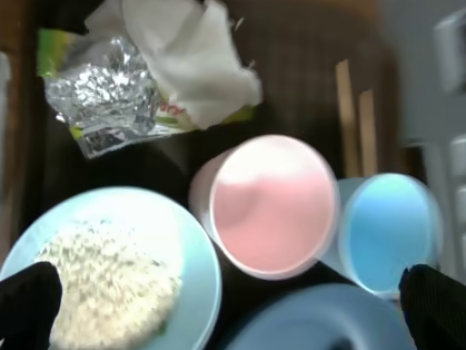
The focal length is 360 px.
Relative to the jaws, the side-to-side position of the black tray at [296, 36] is 5.2 cm right.
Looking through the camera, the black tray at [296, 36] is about 30.2 cm away.
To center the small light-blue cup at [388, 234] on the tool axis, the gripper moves 11.1 cm right and 9.2 cm down.
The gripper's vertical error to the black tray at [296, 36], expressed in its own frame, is 2.9 cm up.
